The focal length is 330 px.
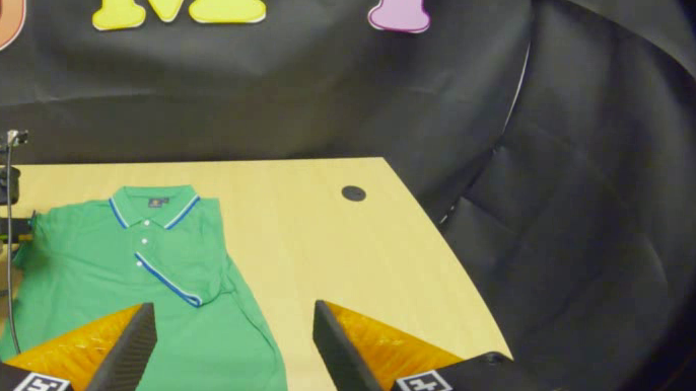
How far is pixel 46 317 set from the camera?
27.6 centimetres

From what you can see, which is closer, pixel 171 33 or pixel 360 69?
pixel 171 33

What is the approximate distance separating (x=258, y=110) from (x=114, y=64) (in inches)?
13.15

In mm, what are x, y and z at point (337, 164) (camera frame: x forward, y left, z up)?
(813, 25, 86)

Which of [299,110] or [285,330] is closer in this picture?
[285,330]

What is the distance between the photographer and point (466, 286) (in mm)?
548

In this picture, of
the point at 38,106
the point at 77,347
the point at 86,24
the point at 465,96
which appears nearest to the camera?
the point at 77,347

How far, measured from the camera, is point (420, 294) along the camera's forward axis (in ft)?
1.700

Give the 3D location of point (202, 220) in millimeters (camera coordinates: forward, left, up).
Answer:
(552, 262, -55)

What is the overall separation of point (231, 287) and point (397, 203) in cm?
41.3

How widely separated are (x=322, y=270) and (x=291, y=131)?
38.6 centimetres

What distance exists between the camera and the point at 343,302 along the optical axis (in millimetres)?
477

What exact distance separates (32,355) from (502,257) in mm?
1091

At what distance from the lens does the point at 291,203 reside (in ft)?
2.138

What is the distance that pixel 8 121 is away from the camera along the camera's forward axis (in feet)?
1.361

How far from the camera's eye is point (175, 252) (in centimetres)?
46.7

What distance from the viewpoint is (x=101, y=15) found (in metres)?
0.398

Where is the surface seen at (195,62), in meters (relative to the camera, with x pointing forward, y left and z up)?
(0.546, 0.286, 0.304)

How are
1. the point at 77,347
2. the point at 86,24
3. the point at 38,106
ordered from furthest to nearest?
the point at 38,106 > the point at 86,24 > the point at 77,347

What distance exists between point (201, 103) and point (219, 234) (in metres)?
0.322

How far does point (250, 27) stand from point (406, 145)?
0.520m

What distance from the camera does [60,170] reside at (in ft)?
1.806

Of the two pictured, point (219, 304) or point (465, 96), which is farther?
point (465, 96)
